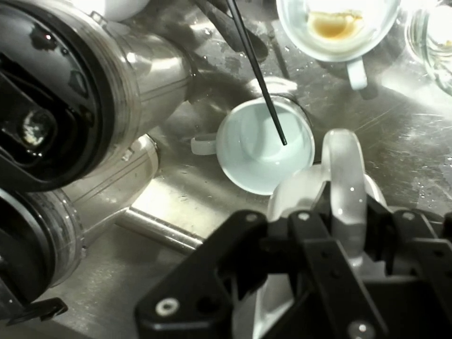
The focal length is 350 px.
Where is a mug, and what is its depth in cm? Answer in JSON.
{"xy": [266, 146], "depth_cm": 36.1}
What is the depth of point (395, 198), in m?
0.379
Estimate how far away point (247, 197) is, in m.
0.401
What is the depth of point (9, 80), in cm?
16.0
